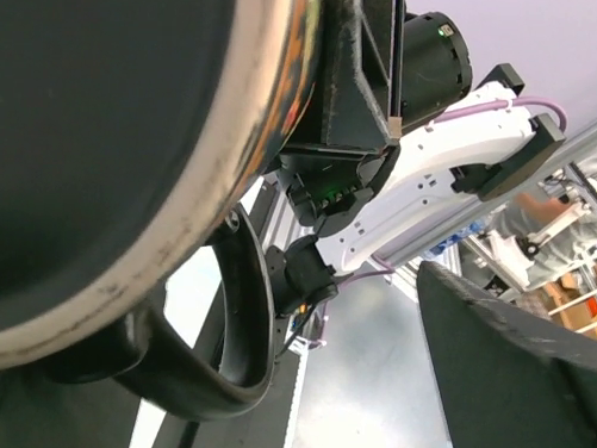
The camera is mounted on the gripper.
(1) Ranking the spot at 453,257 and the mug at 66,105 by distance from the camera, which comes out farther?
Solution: the spot at 453,257
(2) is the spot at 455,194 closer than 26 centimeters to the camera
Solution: no
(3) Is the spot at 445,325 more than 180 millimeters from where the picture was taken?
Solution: no
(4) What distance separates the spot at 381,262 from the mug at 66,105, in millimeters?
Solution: 989 millimeters
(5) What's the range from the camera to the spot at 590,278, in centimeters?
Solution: 341.6 centimeters
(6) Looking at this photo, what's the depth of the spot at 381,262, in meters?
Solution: 1.012 meters
